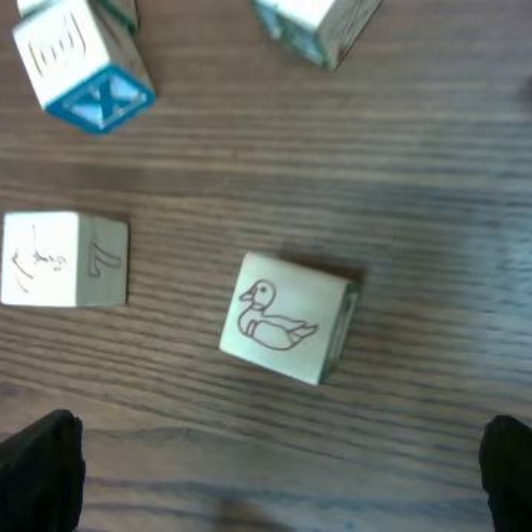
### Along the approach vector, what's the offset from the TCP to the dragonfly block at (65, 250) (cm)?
~6.9 cm.

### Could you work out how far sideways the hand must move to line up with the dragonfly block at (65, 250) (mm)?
Left 73 mm.

